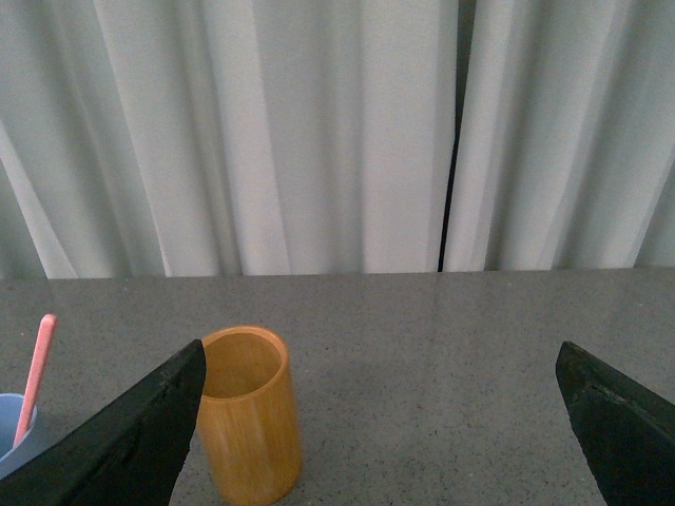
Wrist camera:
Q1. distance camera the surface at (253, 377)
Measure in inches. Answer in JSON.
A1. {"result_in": 14.7}

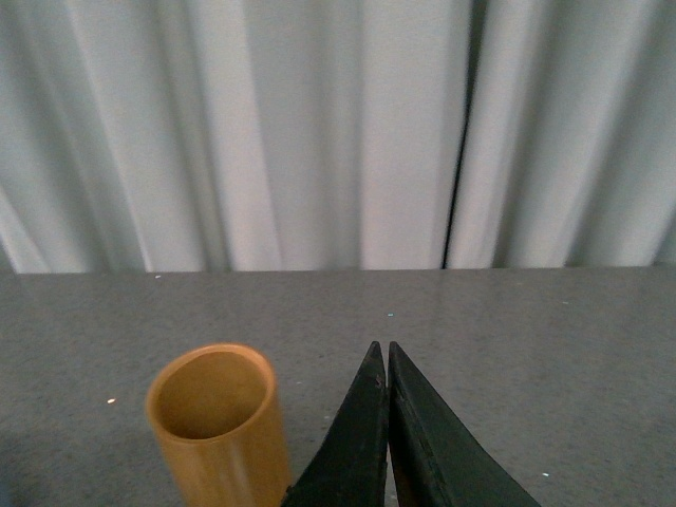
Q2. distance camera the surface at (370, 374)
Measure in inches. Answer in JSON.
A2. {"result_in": 3.4}

